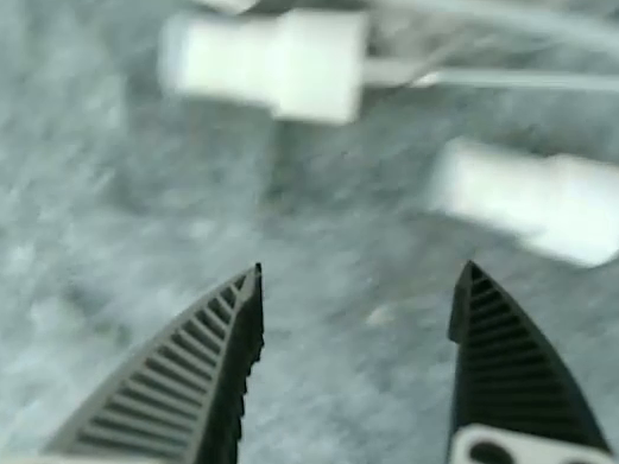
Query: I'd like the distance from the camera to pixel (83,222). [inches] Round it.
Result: 5
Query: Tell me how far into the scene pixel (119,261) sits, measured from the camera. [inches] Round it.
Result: 5
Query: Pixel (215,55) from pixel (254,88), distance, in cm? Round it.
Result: 1
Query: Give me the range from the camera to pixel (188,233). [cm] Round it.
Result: 13
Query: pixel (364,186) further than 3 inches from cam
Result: yes
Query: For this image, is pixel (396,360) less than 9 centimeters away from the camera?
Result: no
